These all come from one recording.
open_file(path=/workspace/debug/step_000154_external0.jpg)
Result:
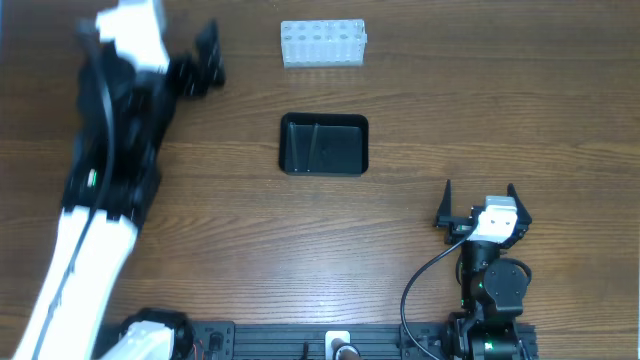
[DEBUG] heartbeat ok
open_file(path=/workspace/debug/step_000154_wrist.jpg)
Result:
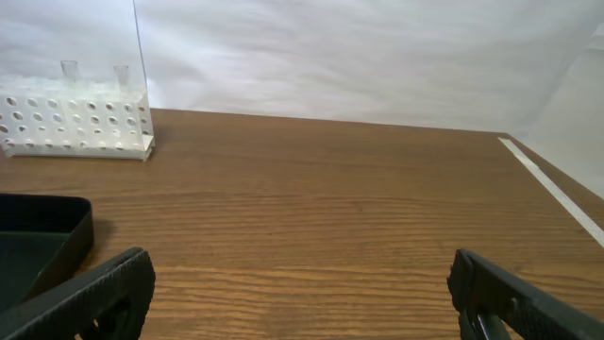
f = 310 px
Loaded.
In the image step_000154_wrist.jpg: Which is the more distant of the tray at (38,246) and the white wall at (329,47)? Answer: the white wall
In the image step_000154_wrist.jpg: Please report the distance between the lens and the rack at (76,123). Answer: 15.9 inches
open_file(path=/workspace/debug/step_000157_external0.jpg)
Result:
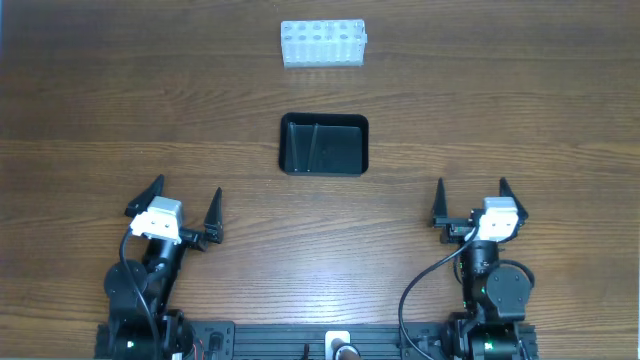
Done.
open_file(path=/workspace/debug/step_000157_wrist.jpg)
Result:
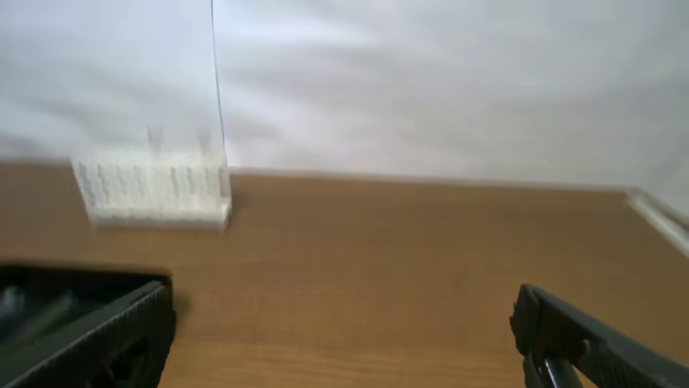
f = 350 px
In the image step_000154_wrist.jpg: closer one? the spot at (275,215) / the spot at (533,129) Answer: the spot at (275,215)
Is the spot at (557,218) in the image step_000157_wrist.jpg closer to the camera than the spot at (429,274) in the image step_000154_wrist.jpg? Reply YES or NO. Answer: NO
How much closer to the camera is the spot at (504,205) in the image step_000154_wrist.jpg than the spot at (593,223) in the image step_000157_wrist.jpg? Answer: 3.6 inches
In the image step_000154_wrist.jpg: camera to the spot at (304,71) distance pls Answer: 23.0 inches
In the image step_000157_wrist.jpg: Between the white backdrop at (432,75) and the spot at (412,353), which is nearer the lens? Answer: the spot at (412,353)
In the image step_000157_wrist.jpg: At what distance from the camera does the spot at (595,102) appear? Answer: 23.2 inches
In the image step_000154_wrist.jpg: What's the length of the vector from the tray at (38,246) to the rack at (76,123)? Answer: 7.1 inches
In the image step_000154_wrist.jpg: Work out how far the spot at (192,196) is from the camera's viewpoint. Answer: 15.3 inches
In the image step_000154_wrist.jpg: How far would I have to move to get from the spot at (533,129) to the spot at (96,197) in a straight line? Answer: 33.8 inches
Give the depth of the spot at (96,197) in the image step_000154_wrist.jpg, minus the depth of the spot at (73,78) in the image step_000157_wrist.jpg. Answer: -8.0 inches
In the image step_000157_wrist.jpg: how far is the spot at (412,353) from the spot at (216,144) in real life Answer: 18.9 inches
